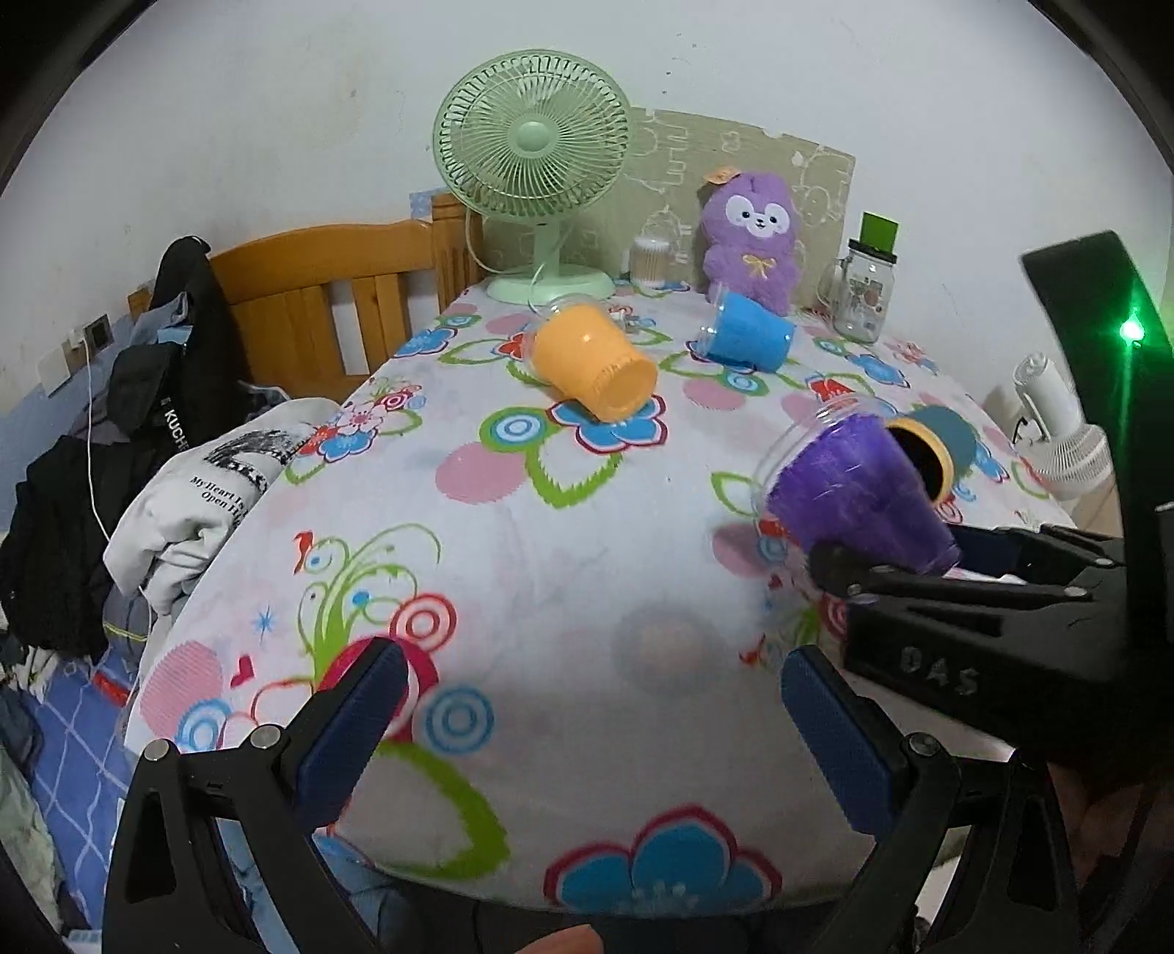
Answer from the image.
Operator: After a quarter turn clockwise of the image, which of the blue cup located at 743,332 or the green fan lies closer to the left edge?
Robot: the blue cup
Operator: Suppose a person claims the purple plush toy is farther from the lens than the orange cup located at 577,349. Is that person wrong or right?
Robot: right
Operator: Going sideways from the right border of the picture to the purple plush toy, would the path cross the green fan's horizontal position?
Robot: no
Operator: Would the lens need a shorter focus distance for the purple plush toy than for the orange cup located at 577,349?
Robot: no
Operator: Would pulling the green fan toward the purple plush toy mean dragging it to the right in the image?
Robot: yes
